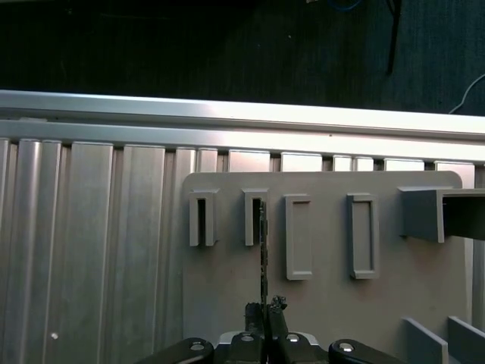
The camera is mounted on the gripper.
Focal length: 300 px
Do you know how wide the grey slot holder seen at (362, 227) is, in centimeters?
2.0 cm
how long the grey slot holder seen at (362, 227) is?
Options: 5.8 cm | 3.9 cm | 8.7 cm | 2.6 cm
5.8 cm
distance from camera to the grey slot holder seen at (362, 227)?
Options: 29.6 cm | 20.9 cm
20.9 cm
